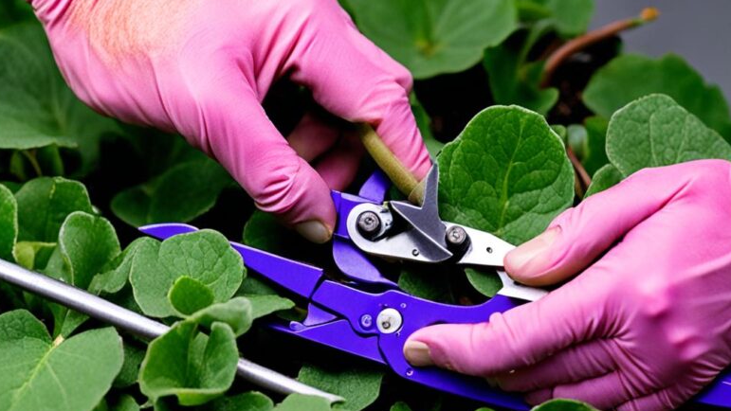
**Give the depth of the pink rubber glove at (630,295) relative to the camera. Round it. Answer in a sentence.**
The distance from the camera to the pink rubber glove at (630,295) is 59cm.

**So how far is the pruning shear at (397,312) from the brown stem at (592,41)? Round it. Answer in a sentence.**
From the pruning shear at (397,312) to the brown stem at (592,41) it is 26cm.

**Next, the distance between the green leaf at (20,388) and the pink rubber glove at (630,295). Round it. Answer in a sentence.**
In the real scene, the green leaf at (20,388) and the pink rubber glove at (630,295) are separated by 23cm, point to point.

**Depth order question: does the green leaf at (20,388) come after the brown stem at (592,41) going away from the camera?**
no

